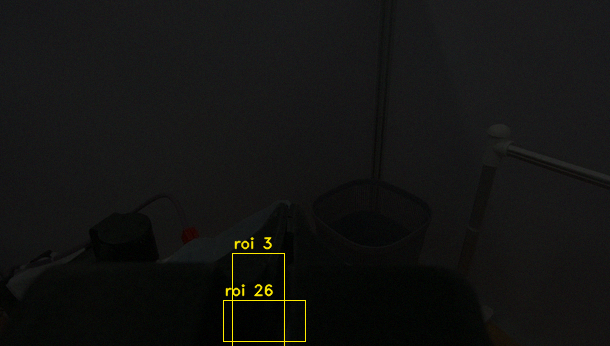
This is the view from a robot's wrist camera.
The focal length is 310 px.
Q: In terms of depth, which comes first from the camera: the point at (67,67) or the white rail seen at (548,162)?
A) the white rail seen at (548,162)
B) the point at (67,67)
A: A
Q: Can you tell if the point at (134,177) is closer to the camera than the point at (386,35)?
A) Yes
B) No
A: A
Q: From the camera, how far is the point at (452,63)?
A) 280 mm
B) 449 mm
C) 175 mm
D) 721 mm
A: D
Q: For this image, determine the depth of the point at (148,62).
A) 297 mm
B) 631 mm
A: B
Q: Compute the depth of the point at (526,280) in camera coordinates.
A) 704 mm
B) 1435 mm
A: A
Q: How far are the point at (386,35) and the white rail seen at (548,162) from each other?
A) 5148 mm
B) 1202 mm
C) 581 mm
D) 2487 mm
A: C
